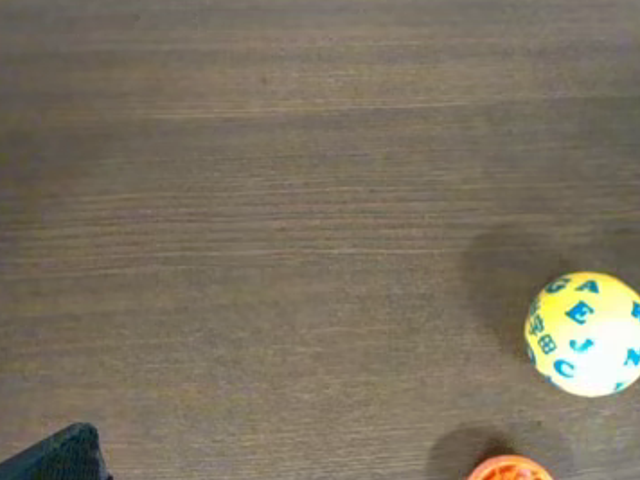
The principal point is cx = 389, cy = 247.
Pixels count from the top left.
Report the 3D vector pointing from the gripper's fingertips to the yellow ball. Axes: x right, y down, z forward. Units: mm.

99, 9, 195

